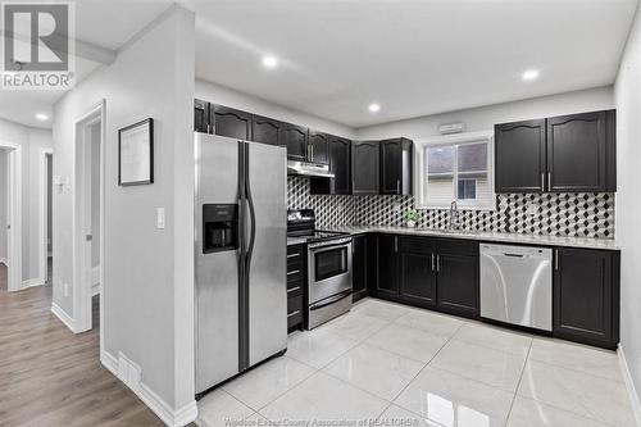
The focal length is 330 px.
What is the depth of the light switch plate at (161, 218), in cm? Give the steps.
Opposite edges: (160, 207), (160, 229)
Real size ≈ 14.3 cm
Apparent size = 229 - 207 = 22 px
Depth = focal length · real size / apparent size = 330 · 14.3 / 22 = 214.5 cm
